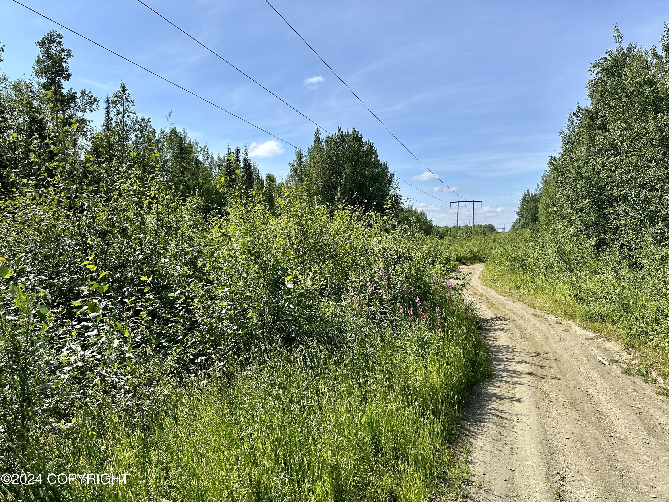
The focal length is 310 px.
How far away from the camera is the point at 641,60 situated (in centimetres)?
1550

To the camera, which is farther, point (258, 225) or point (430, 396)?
point (258, 225)

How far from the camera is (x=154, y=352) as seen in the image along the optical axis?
4.41 meters

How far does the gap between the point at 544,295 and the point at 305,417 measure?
1192cm

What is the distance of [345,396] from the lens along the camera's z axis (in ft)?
13.0

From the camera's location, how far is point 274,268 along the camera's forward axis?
18.5ft

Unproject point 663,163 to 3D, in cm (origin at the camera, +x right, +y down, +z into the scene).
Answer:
(1181, -315, 1112)

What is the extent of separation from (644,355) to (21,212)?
12.5 m

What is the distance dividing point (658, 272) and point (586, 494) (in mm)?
7892

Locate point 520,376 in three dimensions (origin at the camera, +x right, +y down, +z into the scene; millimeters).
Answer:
(3596, 2431, 6000)

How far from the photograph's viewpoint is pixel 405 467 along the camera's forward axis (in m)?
3.29

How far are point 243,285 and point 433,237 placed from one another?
2776 centimetres

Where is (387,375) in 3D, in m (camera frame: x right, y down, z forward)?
(0.78, 1.85, 4.61)

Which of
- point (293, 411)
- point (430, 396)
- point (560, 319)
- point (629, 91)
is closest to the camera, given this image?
point (293, 411)

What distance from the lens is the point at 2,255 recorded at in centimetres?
528

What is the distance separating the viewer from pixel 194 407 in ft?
11.8

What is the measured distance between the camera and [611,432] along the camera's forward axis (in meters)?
4.27

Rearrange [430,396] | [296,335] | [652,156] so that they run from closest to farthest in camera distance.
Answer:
[430,396] → [296,335] → [652,156]

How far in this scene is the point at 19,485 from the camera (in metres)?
2.43

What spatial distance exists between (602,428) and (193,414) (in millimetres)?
5482

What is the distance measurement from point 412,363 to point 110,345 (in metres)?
4.17

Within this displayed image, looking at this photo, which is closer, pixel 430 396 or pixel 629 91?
pixel 430 396
